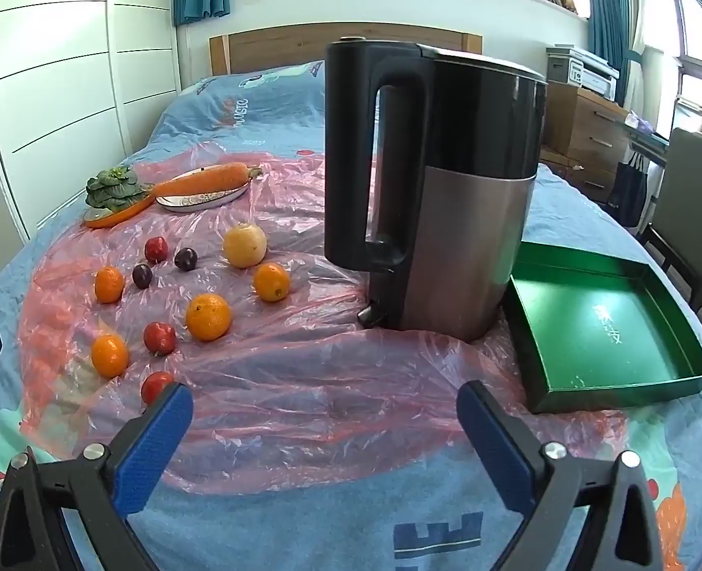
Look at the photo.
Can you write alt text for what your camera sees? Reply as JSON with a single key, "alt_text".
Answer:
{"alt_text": "Two robot gripper fingers in front of a bed covered with pink plastic, holding small fruits, a carrot, a tall silver and black appliance and a green tray."}
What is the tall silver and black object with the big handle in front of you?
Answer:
It looks like an electric kettle or a similar kitchen appliance, such as a soy milk maker.
Of the surface at (472, 234) and the pale yellow fruit seen at (244, 244), which has the smaller depth?
Answer:
the surface at (472, 234)
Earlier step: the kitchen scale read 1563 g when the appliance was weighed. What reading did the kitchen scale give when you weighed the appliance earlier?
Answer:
The kitchen scale read 1563 g.
Which sits closer to the camera, the surface at (330, 340) or the surface at (191, 280), in this frame?
Answer:
the surface at (330, 340)
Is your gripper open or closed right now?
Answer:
It is open.
